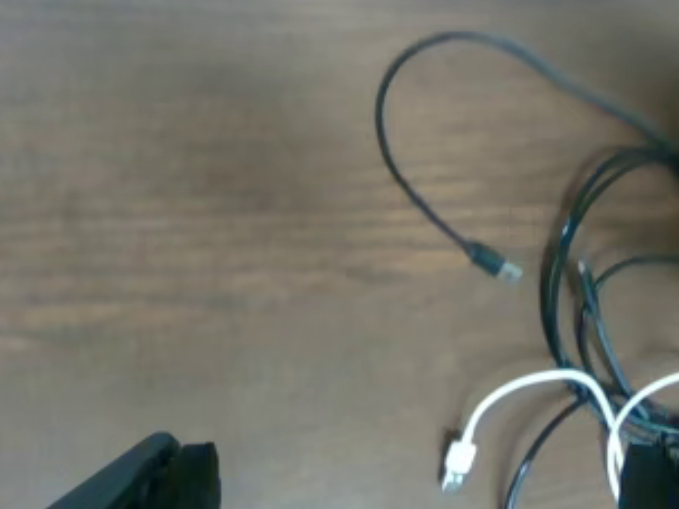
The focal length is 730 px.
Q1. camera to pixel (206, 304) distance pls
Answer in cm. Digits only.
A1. 42.1

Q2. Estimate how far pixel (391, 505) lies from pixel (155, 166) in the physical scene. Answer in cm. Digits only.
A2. 23.7

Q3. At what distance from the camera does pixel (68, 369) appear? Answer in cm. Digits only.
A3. 39.8

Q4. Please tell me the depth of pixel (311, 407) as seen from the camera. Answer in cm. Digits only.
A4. 41.2

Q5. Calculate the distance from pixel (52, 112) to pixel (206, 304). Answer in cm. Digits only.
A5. 14.7

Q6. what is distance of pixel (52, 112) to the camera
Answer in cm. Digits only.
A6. 44.2

